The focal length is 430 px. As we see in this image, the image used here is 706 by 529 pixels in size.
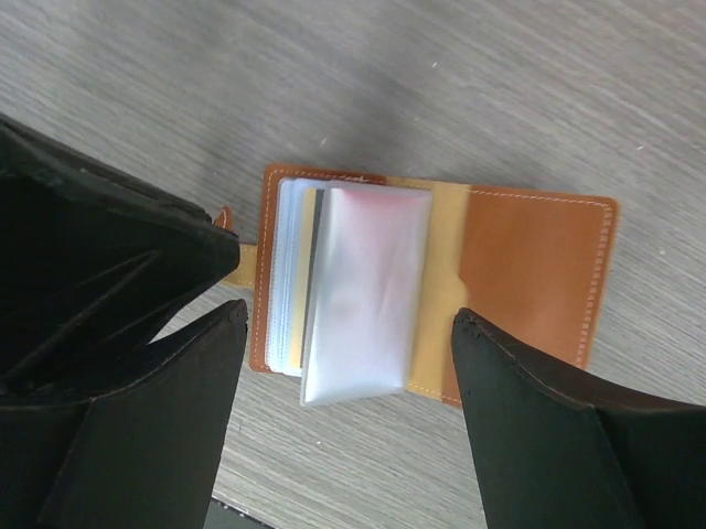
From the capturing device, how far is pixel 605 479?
2.38 inches

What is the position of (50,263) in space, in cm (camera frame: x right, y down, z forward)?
(-6.8, 0.0, 9.6)

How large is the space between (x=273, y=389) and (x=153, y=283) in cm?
11.7

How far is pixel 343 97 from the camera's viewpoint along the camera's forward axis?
7.90 inches

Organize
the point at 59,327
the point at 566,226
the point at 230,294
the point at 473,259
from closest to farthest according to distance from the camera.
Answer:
the point at 59,327, the point at 566,226, the point at 473,259, the point at 230,294

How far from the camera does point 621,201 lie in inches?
8.19

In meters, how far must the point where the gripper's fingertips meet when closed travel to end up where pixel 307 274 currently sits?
0.05

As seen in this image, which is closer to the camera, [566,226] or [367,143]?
[566,226]

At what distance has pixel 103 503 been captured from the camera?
0.230ft

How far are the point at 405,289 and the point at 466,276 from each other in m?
0.03

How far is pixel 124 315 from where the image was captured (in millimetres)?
120

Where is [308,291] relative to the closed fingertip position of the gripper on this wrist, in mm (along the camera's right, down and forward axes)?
(-18, -5, 48)

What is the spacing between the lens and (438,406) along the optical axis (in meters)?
0.23

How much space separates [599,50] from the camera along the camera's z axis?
197 millimetres

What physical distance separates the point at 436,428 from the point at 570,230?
0.12 metres

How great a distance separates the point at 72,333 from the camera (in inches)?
4.10

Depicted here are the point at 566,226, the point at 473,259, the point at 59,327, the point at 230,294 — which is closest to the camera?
the point at 59,327

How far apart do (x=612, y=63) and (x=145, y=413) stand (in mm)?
232

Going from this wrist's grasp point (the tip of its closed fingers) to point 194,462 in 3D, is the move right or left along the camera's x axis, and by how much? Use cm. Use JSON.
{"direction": "left", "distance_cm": 3.6}

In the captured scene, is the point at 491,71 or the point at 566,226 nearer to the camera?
the point at 566,226

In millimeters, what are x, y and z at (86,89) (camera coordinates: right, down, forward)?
(-125, -82, 200)

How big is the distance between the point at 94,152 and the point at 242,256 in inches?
3.36

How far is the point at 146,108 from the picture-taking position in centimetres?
20.1

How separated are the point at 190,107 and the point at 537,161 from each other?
0.546 ft

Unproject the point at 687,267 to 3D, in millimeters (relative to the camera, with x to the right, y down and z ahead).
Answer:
(166, 2, 213)

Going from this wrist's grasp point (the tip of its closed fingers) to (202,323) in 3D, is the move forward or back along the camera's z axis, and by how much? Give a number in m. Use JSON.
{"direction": "back", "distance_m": 0.027}

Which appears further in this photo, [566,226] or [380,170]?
[380,170]
